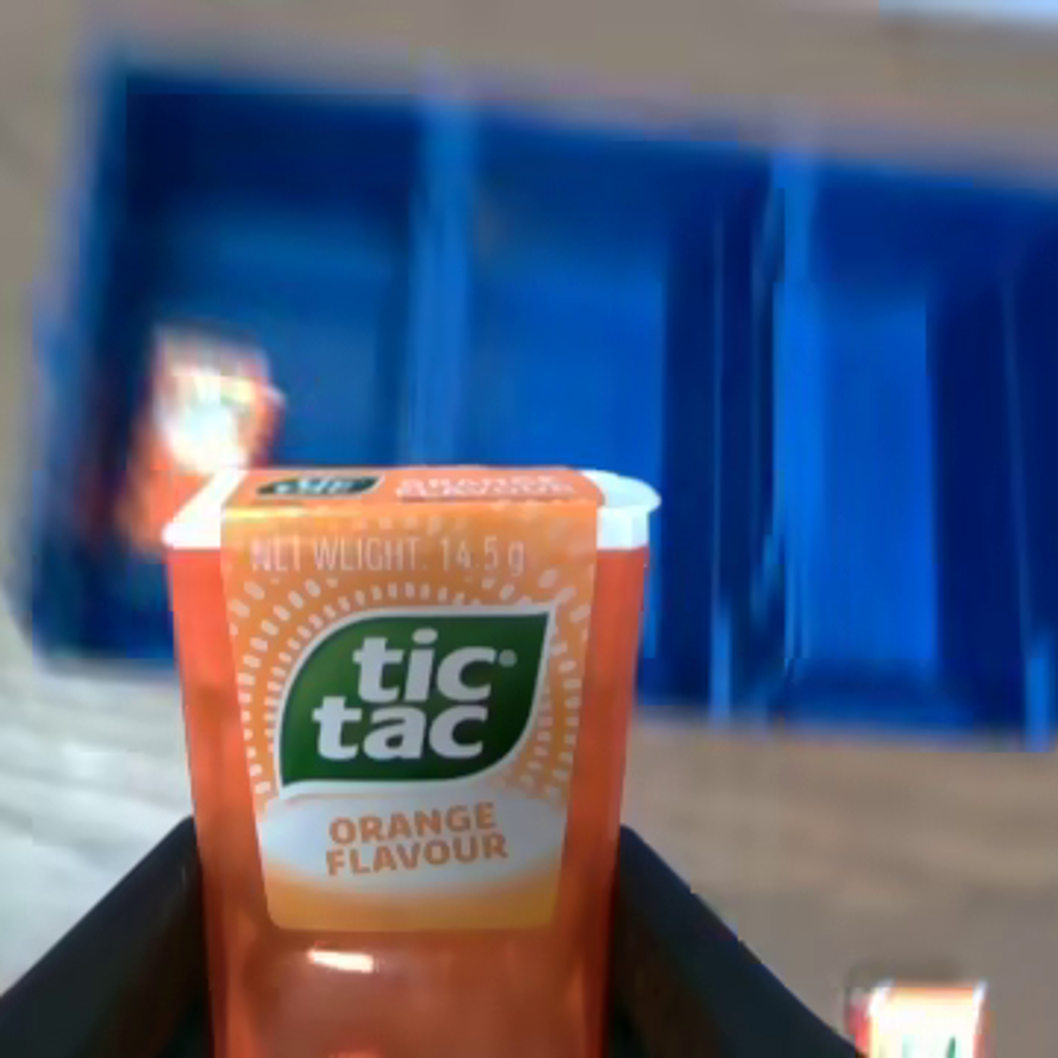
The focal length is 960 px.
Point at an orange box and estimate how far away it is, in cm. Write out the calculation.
Pixel: (412, 601)
Endpoints: (192, 762), (621, 762)
Size in the image = 621 − 192 = 429 px
Real size ≈ 3.5 cm
Distance from the camera = focal length × real size ÷ size in the image = 960 × 3.5 ÷ 429 = 7.8 cm
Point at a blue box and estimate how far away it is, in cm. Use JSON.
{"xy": [803, 333], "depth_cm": 25.3}
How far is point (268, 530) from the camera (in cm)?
7.2
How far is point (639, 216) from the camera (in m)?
0.316
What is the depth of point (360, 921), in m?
0.077
